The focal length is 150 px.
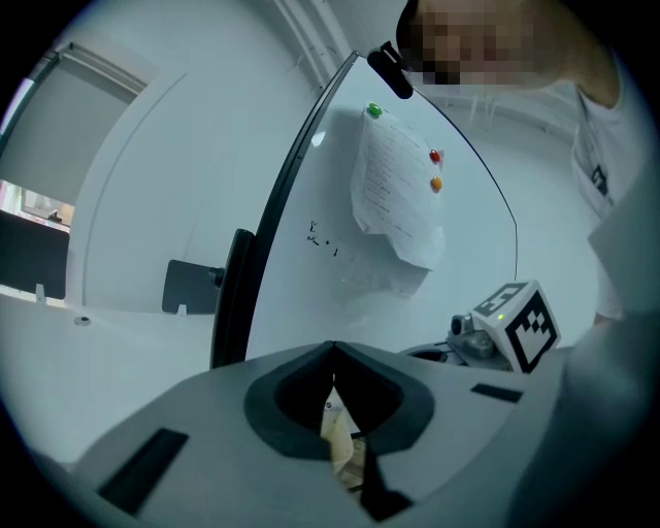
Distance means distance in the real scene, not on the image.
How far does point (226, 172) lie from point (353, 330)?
965 mm

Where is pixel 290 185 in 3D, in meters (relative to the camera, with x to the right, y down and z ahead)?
(-0.049, -0.094, 0.172)

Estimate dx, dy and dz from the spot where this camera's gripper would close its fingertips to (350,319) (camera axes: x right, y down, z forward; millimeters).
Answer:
(17, 20, 90)

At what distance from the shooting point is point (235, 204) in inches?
28.58

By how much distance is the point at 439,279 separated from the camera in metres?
0.263

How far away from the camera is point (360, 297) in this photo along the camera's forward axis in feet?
0.670

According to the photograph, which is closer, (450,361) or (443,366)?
(443,366)

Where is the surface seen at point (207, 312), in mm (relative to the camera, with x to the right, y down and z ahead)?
(-570, 228, 592)

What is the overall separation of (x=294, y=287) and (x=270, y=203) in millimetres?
100

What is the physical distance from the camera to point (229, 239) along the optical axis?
71.3 cm

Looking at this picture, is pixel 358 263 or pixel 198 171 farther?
pixel 198 171

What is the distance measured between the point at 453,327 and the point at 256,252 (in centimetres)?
23.4

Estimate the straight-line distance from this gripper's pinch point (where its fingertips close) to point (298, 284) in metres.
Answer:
0.087

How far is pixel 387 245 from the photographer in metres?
0.218

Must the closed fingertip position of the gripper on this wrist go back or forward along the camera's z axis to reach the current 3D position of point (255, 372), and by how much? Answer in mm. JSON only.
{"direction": "back", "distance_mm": 50}

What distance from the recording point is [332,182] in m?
0.190

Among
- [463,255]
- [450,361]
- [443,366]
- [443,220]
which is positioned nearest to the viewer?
[443,366]

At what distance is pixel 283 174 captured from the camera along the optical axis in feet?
0.551

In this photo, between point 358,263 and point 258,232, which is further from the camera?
point 358,263

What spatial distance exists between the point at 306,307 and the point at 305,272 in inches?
1.66

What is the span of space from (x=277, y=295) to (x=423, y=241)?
8.86 inches

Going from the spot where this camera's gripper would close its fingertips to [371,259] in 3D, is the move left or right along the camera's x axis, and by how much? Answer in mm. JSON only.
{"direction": "right", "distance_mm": 48}

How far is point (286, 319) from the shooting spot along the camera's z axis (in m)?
0.173

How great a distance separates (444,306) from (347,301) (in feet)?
0.752

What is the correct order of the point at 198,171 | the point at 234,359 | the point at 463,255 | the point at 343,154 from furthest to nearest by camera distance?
the point at 198,171 → the point at 463,255 → the point at 343,154 → the point at 234,359

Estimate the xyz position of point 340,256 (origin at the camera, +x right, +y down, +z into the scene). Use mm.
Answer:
(12, -9, 194)

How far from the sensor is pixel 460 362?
10.9 centimetres
